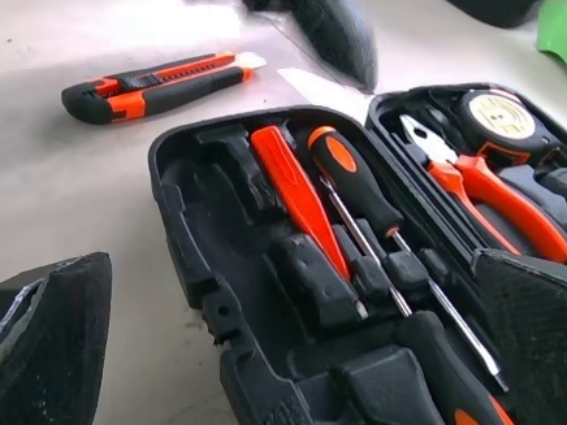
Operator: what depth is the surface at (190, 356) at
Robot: about 23.0 cm
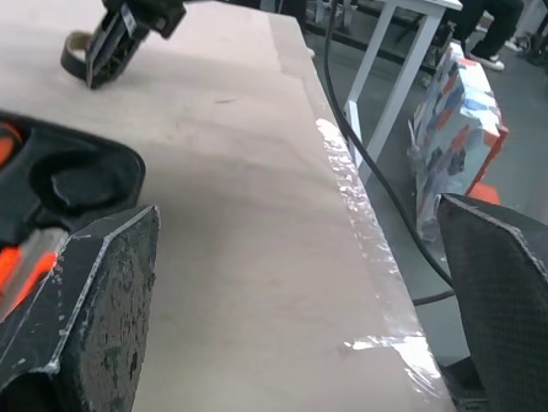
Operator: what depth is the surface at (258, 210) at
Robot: about 32.0 cm
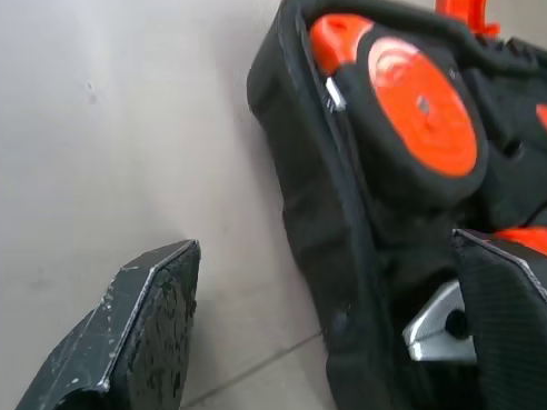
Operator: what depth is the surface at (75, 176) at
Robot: about 10.2 cm
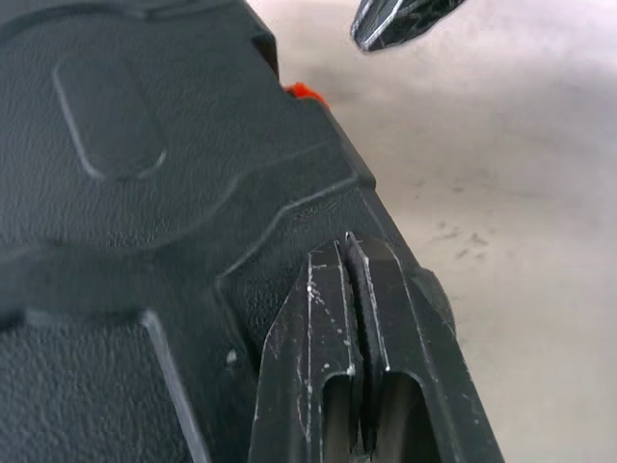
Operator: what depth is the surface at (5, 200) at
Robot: about 9.3 cm
